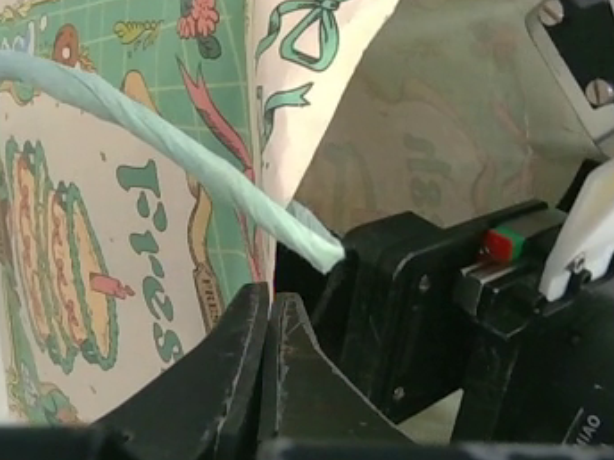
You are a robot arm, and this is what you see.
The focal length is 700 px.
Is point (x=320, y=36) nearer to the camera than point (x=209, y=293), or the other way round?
point (x=320, y=36)
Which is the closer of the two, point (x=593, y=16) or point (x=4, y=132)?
point (x=593, y=16)
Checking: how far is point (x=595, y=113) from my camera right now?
16.1 cm
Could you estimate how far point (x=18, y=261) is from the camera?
29.7 cm
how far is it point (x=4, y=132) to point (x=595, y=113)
22.9 cm
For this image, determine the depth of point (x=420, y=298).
15.3 cm
